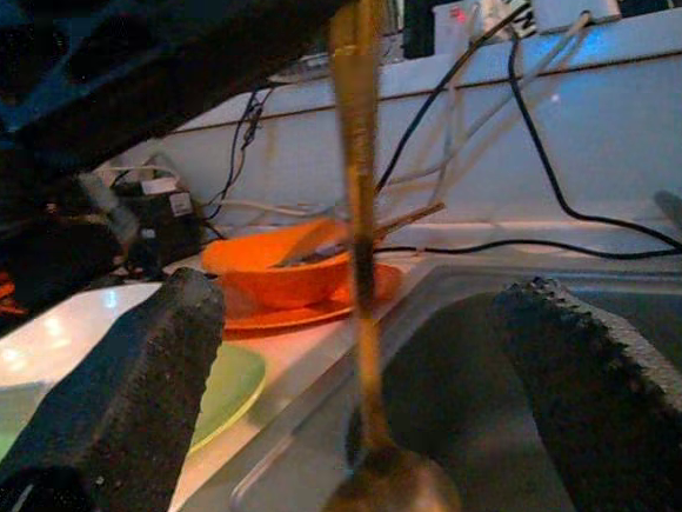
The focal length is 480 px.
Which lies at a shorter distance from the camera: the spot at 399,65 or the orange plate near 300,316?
The orange plate near 300,316

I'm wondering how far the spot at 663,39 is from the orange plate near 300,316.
417 mm

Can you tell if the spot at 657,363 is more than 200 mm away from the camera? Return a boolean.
False

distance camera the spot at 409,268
555 mm

